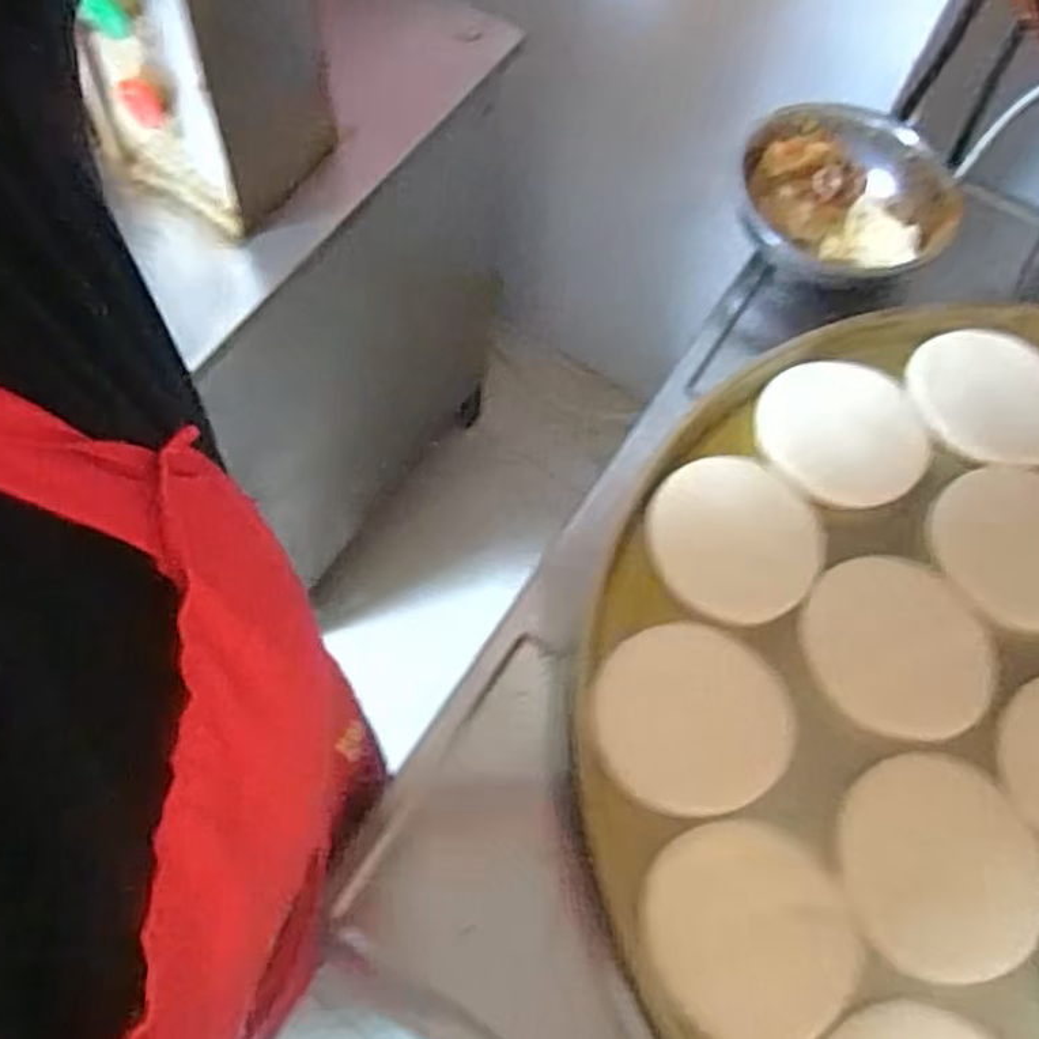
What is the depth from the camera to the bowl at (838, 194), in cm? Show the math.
Opposite edges: (742, 196), (963, 196)
Physical size parallel to the image plane ≈ 20.0 cm
Size in the image = 963 - 742 = 221 px
Focal length ≈ 940 px
Distance = focal length * physical size / size in the image = 940 * 20.0 / 221 = 85.1 cm
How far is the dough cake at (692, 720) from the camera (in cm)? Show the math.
Opposite edges: (589, 720), (796, 720)
Physical size parallel to the image plane ≈ 13.6 cm
Size in the image = 796 - 589 = 207 px
Distance = focal length * physical size / size in the image = 940 * 13.6 / 207 = 61.8 cm
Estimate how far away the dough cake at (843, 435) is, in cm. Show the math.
Opposite edges: (753, 437), (930, 437)
Physical size parallel to the image plane ≈ 13.4 cm
Size in the image = 930 - 753 = 177 px
Distance = focal length * physical size / size in the image = 940 * 13.4 / 177 = 71.2 cm
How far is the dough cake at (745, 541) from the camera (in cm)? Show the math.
Opposite edges: (644, 540), (824, 540)
Physical size parallel to the image plane ≈ 13.1 cm
Size in the image = 824 - 644 = 180 px
Distance = focal length * physical size / size in the image = 940 * 13.1 / 180 = 68.4 cm
